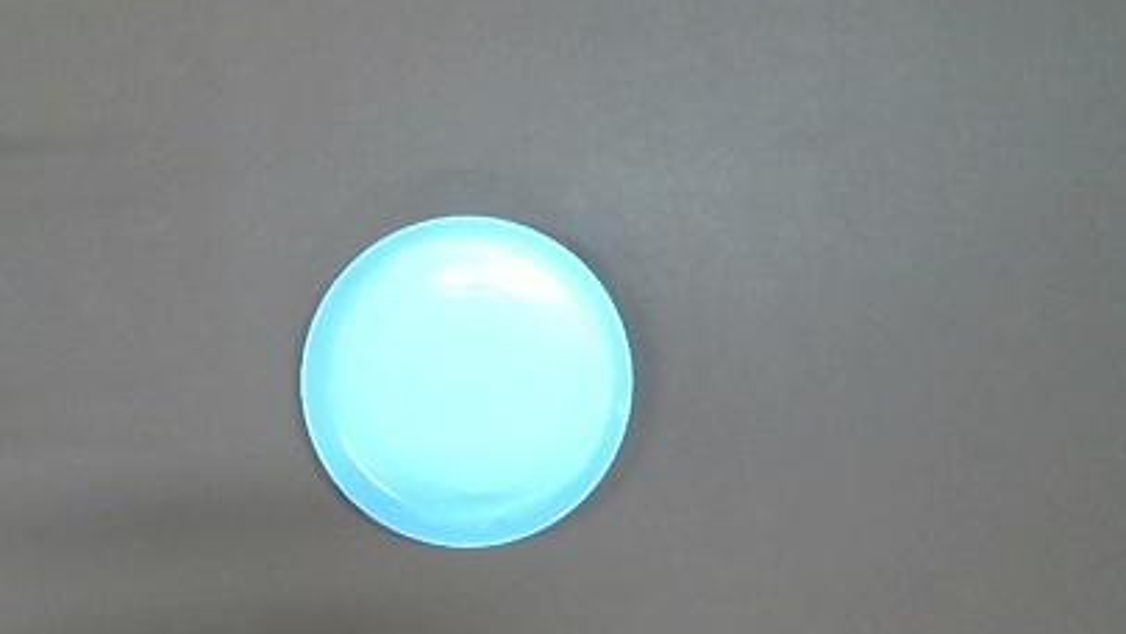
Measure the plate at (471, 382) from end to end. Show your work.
Actual span ≈ 18.9 cm
Edge pixels: (298, 382), (635, 382)
Apparent span = 635 − 298 = 337 px
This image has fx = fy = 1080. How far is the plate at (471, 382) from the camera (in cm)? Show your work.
Depth = focal length × actual span / apparent span = 1080 × 18.9 / 337 = 60.6 cm
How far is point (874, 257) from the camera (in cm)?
60.0
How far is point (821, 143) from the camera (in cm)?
59.4
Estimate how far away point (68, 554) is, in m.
0.634
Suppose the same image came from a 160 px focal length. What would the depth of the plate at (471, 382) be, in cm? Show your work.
Depth = focal length × actual span / apparent span = 160 × 18.9 / 337 = 9.0 cm
